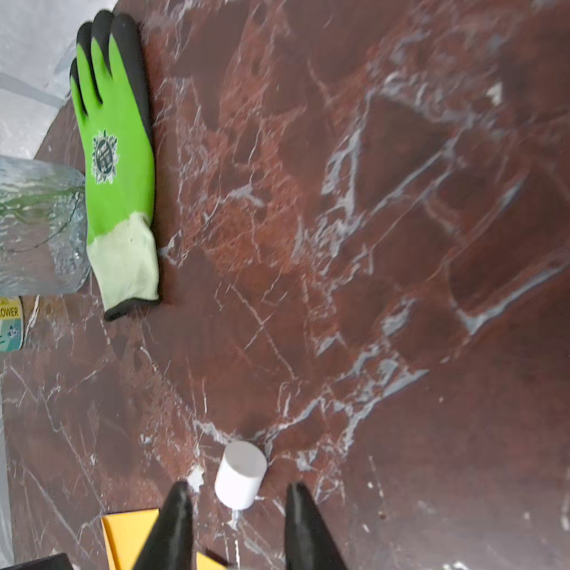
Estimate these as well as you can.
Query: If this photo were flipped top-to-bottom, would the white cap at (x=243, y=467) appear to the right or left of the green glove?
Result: right
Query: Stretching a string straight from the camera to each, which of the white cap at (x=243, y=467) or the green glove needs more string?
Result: the green glove
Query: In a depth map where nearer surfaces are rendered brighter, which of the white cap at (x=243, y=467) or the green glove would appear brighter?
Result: the white cap
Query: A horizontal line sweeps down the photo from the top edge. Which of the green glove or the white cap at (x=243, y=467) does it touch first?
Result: the green glove
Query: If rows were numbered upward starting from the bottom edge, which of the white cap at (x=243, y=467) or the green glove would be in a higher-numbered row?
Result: the green glove
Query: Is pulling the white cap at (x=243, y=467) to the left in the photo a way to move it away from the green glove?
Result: no
